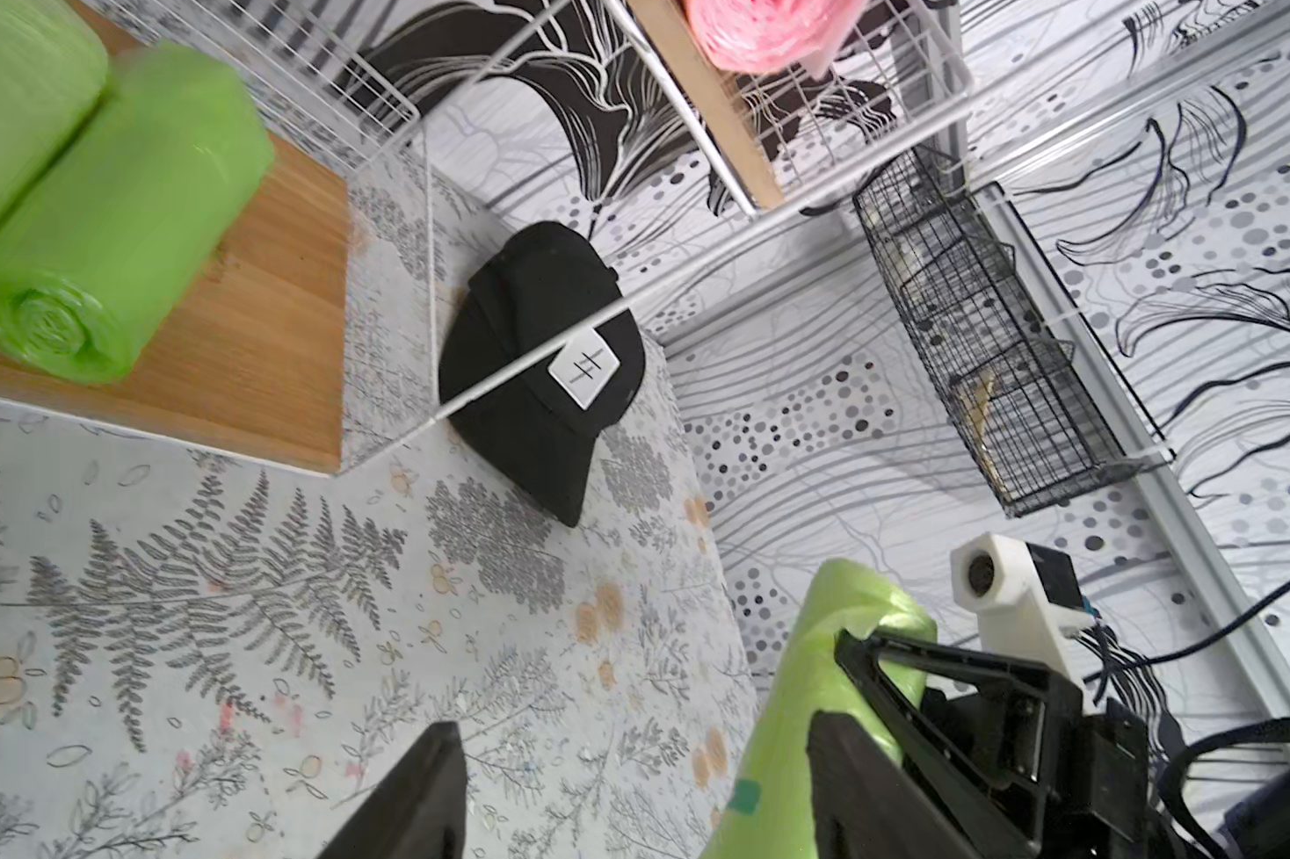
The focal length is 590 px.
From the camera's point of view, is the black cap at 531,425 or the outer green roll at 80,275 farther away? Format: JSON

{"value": "black cap"}

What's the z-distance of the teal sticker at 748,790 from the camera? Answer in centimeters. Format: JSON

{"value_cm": 21.5}

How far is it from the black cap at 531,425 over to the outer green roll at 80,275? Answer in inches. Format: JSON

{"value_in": 11.1}

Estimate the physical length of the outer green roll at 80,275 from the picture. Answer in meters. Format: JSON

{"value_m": 0.146}

